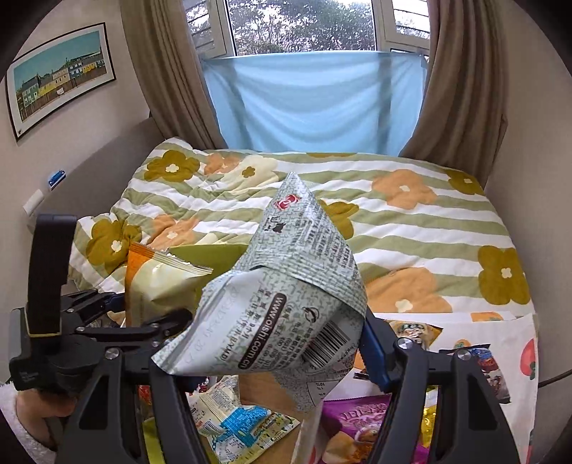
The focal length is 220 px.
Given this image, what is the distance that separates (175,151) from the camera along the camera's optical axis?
3.461 feet

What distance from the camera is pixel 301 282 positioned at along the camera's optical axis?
0.243 feet

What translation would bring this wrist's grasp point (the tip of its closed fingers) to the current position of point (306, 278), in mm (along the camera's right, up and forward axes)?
(6, 25, -54)

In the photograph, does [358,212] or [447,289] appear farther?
[358,212]

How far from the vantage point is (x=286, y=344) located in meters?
0.072

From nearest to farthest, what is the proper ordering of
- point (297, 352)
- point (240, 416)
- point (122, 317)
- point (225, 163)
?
point (297, 352) < point (240, 416) < point (122, 317) < point (225, 163)

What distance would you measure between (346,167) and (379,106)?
0.526 metres

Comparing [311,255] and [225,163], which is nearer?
[311,255]

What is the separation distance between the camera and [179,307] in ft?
0.557

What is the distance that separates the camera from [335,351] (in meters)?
0.087

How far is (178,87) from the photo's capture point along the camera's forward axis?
0.946 meters

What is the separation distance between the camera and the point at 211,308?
7.3cm

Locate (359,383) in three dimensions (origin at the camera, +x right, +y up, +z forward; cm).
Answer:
(10.0, -18.9, 24.1)

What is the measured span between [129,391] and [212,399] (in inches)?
7.22

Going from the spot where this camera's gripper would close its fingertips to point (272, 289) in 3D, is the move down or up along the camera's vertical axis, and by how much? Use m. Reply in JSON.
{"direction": "up", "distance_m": 0.021}

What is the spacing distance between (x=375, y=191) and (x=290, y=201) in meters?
0.807

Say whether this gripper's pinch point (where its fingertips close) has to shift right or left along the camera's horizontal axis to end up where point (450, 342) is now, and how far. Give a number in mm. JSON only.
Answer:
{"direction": "right", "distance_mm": 259}

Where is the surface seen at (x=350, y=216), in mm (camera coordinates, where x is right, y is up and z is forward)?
(219, 94, 726)

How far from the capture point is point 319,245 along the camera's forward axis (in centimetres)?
8.5

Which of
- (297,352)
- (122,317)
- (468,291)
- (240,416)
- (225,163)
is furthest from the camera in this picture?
(225,163)

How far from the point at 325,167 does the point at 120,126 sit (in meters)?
1.241

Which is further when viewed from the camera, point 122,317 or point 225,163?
point 225,163

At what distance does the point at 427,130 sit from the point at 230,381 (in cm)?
125.6

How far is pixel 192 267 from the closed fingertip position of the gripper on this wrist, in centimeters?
9.9

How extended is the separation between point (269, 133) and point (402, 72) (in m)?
0.931

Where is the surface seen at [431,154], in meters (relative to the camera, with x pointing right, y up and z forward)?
(0.816, 0.502, 0.958)

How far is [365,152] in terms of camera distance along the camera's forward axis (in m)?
1.236
